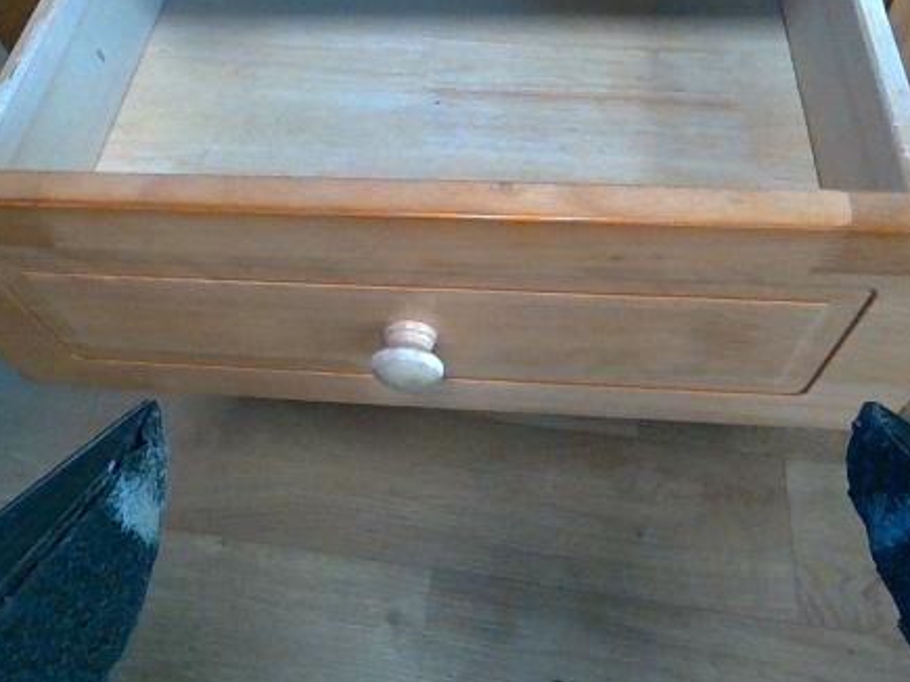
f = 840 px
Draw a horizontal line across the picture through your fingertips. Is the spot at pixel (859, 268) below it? nope
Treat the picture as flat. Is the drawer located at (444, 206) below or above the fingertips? above
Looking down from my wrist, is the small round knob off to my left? yep
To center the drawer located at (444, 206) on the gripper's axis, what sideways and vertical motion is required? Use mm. left by 3 mm / down by 41 mm
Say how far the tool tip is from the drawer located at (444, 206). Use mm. about 138 mm
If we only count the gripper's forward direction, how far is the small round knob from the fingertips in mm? about 145 mm
